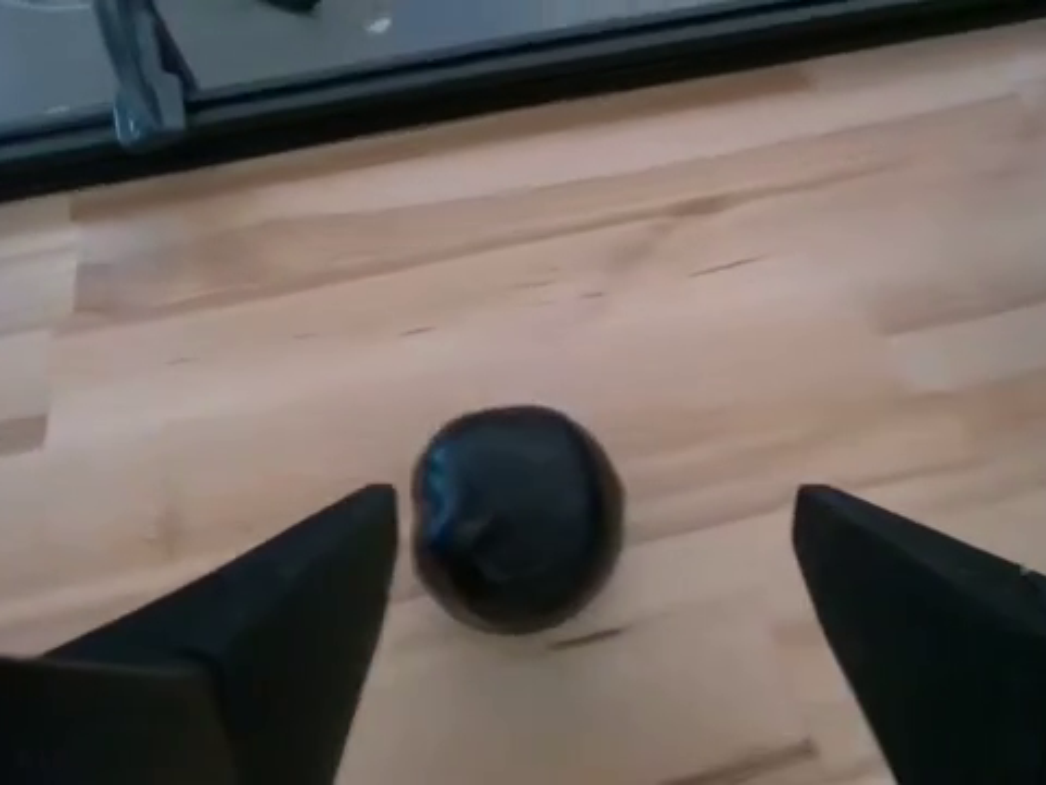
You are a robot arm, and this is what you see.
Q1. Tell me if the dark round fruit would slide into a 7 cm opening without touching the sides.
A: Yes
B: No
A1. A

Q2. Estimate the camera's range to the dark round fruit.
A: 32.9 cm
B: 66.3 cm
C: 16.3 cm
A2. C

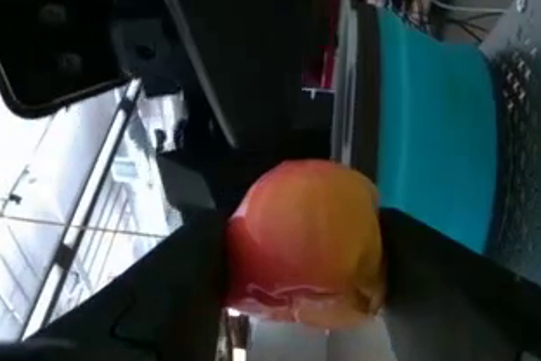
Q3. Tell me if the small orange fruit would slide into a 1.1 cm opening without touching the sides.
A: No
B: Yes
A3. A

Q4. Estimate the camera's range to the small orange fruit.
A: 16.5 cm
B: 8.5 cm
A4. B

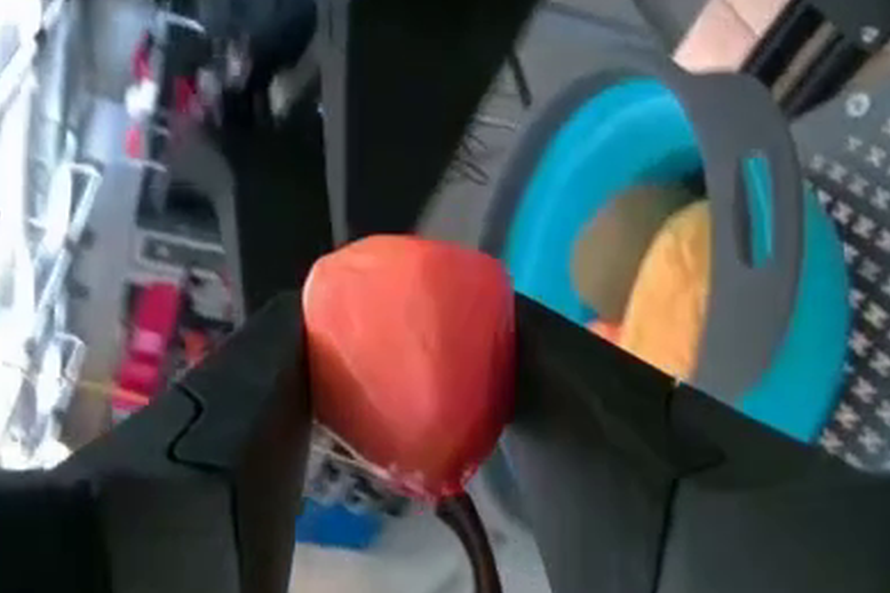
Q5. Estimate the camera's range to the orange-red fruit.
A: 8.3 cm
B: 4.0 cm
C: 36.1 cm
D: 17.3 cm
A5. A

